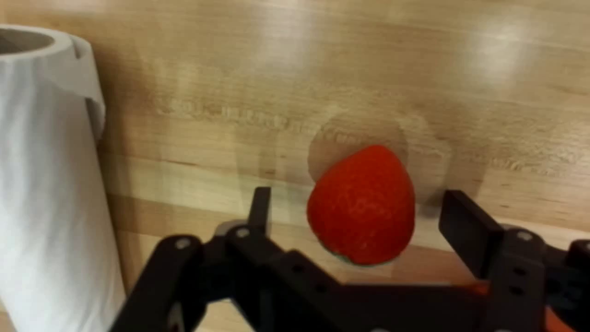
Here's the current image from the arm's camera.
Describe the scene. A rounded red object that looks like a strawberry sits on a light wooden surface, between the black fingers of a gripper. A white paper roll lies along the left side. Something orange-red is partly hidden behind the gripper at the lower right.
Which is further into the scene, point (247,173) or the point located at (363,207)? In terms of distance to the camera, between point (247,173) and the point located at (363,207) the larger belongs to point (247,173).
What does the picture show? A black gripper reaches around a red, strawberry-like object on a wooden surface, with a white paper roll to the left.
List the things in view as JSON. ["red strawberry-like object", "white paper roll", "black gripper", "wooden surface", "partly hidden orange-red object"]
